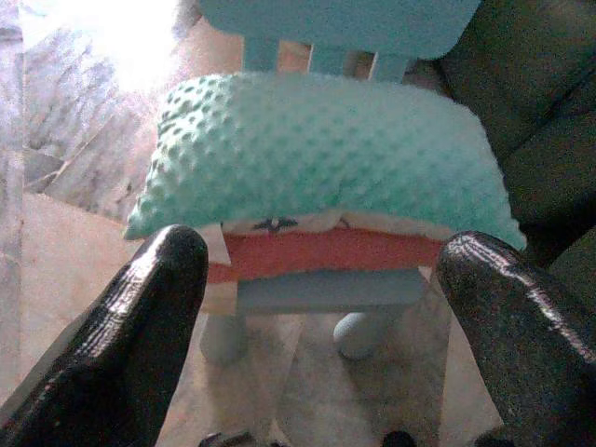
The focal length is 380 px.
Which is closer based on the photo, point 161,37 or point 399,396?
point 399,396

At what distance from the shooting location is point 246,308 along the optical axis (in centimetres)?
48.9

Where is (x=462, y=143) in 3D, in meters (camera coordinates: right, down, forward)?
(0.182, -0.089, 0.432)

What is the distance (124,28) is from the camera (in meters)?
1.21

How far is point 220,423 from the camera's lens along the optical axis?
685mm

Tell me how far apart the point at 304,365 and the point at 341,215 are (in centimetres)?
46.9

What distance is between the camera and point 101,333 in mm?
60

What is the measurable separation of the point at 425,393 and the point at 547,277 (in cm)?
81.1

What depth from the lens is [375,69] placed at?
564 mm

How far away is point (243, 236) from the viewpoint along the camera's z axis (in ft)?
1.33

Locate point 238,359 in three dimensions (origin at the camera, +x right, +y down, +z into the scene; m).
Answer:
(-0.125, 0.270, 0.740)

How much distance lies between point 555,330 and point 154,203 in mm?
365

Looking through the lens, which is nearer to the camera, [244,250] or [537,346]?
[537,346]

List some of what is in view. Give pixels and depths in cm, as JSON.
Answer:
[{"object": "pillow", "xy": [317, 155], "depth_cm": 38.8}]

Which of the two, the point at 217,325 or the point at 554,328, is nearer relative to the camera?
the point at 554,328

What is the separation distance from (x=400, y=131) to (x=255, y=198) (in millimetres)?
176

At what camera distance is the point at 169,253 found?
81 millimetres

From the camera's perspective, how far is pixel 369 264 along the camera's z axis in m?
0.48
